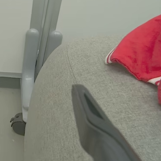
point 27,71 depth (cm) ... 65
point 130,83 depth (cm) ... 25
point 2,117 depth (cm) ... 59
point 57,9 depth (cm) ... 58
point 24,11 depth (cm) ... 56
